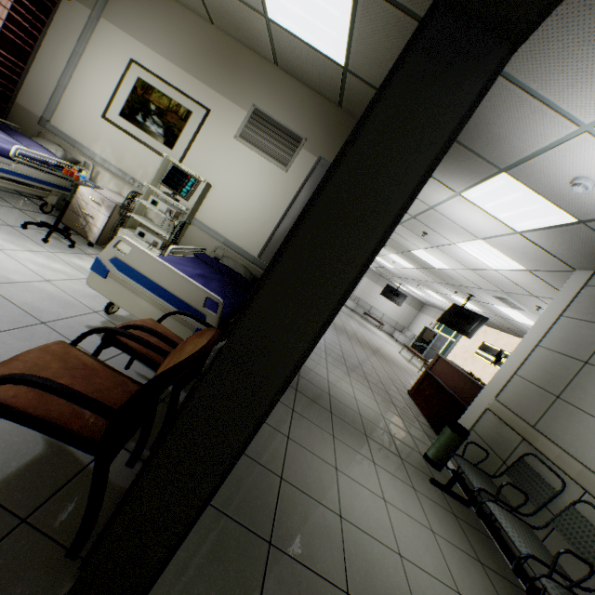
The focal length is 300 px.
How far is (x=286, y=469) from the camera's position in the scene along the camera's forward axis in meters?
2.21

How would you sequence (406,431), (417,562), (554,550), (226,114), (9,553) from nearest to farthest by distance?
(9,553)
(417,562)
(554,550)
(226,114)
(406,431)

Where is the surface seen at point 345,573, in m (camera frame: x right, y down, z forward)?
(0.28, 1.58, 1.71)

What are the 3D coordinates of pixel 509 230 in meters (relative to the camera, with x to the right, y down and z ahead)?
(3.03, -0.96, 4.26)

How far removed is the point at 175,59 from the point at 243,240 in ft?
8.48

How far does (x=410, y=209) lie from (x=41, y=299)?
577 cm

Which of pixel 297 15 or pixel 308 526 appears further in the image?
pixel 297 15

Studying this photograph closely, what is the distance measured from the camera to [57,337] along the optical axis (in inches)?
80.6

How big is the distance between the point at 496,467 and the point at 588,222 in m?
2.92

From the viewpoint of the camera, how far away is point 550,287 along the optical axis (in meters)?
5.25

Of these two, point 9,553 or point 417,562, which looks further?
point 417,562

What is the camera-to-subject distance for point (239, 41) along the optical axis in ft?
12.9

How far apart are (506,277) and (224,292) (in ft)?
19.6

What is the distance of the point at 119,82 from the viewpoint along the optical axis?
13.5 ft

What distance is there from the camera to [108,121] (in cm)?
417

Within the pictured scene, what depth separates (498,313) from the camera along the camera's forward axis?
9.74 metres

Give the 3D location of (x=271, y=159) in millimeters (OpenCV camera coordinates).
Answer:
(-364, -1898, 4090)

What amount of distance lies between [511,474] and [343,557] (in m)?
2.54

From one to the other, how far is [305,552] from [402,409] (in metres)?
4.40

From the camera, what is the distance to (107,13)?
4.05m

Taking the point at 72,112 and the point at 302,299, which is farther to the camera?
the point at 72,112

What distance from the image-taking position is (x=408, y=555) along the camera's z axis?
2.15 metres

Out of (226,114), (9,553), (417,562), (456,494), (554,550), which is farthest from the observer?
(226,114)
